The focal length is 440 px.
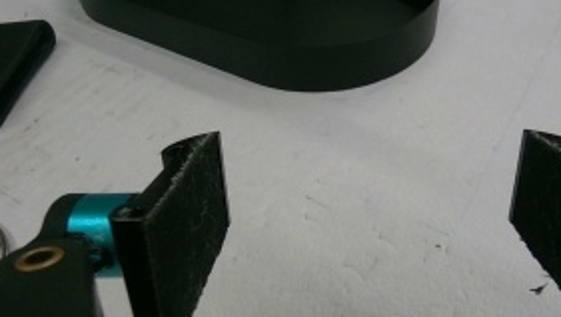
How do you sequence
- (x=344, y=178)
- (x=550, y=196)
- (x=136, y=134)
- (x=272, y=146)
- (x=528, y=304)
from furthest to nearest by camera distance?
(x=136, y=134), (x=272, y=146), (x=344, y=178), (x=528, y=304), (x=550, y=196)

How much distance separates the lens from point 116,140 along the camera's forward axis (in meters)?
0.24

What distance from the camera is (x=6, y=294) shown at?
64mm

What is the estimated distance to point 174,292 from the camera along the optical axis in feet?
0.27

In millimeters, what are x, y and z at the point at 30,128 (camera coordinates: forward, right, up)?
(263, -138, 16)

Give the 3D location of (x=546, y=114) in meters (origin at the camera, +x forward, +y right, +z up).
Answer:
(0.214, 0.140, 0.024)

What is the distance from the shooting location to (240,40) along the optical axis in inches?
9.73

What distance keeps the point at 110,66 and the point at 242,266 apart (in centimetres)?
18.2

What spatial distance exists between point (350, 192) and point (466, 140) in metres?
0.07

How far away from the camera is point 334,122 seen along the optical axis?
0.23m

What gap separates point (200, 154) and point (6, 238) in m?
0.16

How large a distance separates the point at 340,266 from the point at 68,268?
12.0 cm

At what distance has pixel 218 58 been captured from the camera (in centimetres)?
27.1

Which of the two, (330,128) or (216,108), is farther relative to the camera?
(216,108)

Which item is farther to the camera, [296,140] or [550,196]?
[296,140]

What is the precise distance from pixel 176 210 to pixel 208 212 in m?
0.02

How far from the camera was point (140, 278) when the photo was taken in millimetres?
75

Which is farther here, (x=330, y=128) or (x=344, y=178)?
(x=330, y=128)

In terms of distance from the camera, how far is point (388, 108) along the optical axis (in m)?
0.23

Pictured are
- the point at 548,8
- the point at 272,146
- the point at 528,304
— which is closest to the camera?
the point at 528,304

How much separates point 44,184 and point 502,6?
11.94 inches

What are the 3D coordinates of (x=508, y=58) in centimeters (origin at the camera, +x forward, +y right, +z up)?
(25.2, 13.8, 6.1)

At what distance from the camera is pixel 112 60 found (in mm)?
303
